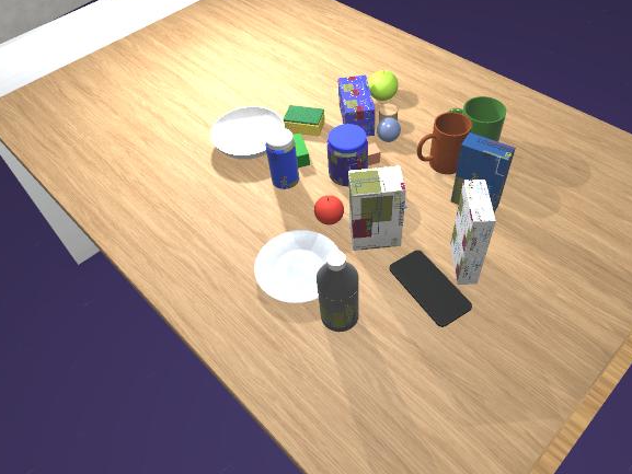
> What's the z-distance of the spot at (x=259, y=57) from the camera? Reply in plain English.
I'd say 1.492 m.
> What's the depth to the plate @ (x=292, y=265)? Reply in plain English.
Depth: 1.034 m.
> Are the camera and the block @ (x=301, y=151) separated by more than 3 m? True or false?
False.
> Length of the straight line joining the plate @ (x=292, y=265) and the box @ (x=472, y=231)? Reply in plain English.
They're about 0.350 m apart.
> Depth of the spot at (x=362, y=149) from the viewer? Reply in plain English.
1.091 m, roughly.
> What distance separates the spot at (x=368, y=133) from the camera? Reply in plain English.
Close to 1.249 m.
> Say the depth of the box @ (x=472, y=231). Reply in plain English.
Roughly 0.864 m.
